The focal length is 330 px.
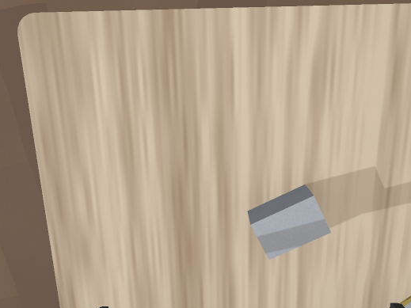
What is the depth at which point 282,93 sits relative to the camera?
13.8 cm

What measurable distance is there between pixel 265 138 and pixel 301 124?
0.016 meters

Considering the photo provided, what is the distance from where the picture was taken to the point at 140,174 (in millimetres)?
149

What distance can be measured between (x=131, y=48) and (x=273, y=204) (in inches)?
3.54

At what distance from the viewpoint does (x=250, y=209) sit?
0.498ft

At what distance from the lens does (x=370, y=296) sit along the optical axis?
0.161 metres

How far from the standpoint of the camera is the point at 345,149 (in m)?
0.143

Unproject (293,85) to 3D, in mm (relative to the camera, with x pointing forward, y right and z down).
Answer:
(137, 37, -29)

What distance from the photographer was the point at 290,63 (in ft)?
0.443

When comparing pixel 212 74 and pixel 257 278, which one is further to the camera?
pixel 257 278

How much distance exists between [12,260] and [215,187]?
0.106 m

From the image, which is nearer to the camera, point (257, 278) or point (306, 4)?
point (306, 4)

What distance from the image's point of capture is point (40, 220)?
0.514 feet

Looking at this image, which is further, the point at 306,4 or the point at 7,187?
the point at 7,187

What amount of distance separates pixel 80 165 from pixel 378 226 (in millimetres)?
140

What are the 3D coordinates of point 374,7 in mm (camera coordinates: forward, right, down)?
(129, 68, -58)

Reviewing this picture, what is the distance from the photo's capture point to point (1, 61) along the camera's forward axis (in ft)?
0.456
